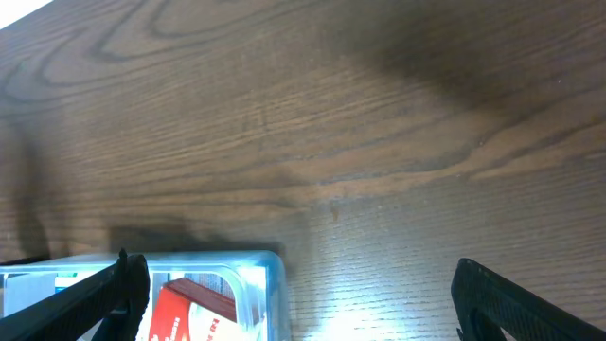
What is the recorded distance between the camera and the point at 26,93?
434 millimetres

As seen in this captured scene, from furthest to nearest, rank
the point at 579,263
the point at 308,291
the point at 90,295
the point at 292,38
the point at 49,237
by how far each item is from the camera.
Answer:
the point at 49,237, the point at 292,38, the point at 308,291, the point at 579,263, the point at 90,295

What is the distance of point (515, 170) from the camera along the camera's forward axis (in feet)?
0.768

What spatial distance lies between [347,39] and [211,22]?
156mm

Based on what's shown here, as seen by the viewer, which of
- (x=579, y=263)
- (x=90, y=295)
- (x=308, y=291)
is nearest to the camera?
(x=90, y=295)

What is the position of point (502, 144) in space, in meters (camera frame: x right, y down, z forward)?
(0.158, -0.019, 0.238)

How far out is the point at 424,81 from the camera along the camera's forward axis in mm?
260

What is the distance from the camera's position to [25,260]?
41.2cm

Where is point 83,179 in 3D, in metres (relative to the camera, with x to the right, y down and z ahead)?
(-0.274, 0.013, 0.386)

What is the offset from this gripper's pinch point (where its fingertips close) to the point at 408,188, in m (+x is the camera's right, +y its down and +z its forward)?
(0.092, -0.018, 0.164)

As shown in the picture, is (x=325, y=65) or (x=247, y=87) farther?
(x=247, y=87)

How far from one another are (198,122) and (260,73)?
0.287 feet

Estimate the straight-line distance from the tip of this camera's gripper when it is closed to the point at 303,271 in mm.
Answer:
199

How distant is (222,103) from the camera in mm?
325

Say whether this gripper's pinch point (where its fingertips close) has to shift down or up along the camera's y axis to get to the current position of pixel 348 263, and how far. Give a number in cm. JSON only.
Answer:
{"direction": "down", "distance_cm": 4.9}

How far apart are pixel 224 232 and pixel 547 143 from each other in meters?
0.289

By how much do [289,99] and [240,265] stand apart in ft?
0.530

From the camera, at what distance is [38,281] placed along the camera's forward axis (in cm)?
32.8

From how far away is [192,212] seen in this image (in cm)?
32.8

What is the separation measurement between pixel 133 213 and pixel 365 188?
0.267 metres

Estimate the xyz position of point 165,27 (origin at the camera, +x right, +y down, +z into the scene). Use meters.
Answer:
(-0.158, -0.165, 0.357)

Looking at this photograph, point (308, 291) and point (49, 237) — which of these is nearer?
point (308, 291)

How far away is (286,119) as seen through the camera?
0.299 metres

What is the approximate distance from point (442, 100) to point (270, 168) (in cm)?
16.5

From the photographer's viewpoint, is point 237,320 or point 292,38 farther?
point 292,38

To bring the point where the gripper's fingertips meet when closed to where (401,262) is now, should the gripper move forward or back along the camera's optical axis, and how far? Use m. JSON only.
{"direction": "forward", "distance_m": 0.162}

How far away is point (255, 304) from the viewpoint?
0.828ft
